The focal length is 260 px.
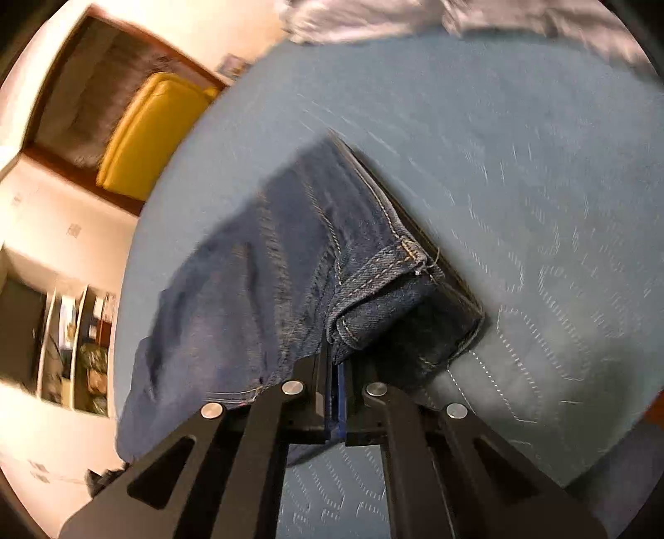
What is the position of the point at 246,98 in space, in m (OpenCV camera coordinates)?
(-0.294, -0.576, 0.651)

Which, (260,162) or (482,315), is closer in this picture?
(482,315)

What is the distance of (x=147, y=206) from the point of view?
1190 mm

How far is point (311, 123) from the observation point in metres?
0.309

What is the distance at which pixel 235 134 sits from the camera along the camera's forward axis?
511 mm

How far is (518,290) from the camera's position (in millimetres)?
119

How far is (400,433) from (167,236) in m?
0.700

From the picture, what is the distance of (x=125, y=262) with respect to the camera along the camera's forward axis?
70.33 inches

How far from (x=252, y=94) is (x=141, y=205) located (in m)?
2.508

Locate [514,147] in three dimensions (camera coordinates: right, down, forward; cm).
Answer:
(13.8, -9.6, 14.0)

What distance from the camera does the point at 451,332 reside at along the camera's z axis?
12.8cm

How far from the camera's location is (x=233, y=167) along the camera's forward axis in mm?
424

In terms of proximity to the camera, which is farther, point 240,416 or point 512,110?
point 512,110

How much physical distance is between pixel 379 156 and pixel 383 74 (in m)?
0.173

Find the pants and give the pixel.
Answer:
(257, 265)

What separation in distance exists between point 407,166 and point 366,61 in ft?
0.932

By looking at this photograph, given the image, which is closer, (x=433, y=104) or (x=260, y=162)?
(x=433, y=104)

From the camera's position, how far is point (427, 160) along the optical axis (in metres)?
0.183

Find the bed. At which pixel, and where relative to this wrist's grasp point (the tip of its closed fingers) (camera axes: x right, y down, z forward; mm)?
(540, 166), offset (146, -113, -4)
